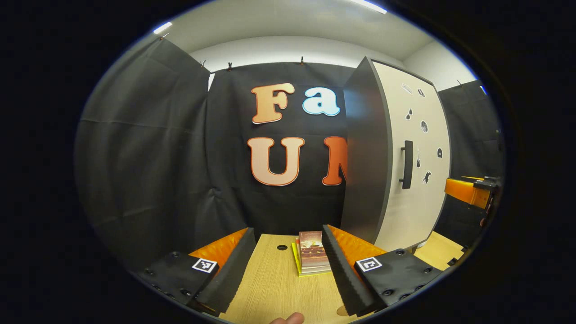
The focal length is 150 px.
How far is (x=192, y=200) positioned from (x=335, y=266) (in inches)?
31.63

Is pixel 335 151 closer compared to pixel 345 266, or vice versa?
pixel 345 266

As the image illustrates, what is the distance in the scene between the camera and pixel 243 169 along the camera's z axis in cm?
86.0

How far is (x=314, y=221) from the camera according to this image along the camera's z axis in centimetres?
81.9

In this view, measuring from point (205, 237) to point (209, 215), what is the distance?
163mm

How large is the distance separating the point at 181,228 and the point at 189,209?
0.436ft

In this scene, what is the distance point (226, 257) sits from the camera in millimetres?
80

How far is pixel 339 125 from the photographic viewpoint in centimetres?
79.3

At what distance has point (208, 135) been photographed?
0.791m

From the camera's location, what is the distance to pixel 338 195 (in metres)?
0.793

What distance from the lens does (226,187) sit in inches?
32.53

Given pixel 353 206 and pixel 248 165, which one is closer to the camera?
pixel 353 206

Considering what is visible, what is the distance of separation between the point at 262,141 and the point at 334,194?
1.819ft

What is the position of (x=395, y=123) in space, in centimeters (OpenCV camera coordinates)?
(30.1, -12.9, 29.8)

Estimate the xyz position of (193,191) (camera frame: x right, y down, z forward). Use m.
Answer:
(-0.514, 0.162, 0.663)

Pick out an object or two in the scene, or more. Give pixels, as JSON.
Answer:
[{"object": "table", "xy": [270, 288]}]

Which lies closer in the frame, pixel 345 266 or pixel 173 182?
pixel 345 266

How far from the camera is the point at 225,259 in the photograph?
77 mm
